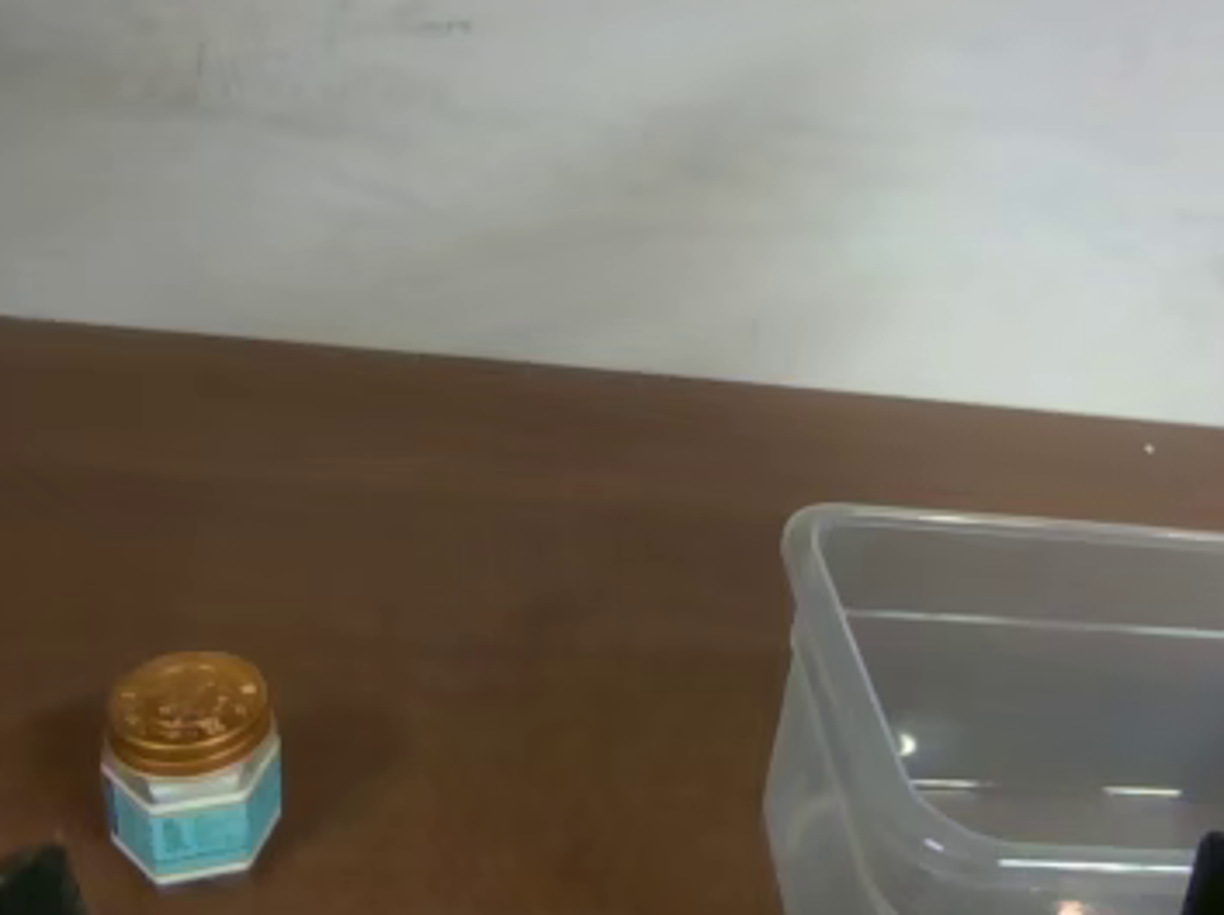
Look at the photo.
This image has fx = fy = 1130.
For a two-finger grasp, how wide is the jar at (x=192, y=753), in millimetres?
42
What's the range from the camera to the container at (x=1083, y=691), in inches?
13.8
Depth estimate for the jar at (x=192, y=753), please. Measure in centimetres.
27.5
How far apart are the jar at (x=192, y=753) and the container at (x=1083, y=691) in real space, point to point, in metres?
0.258
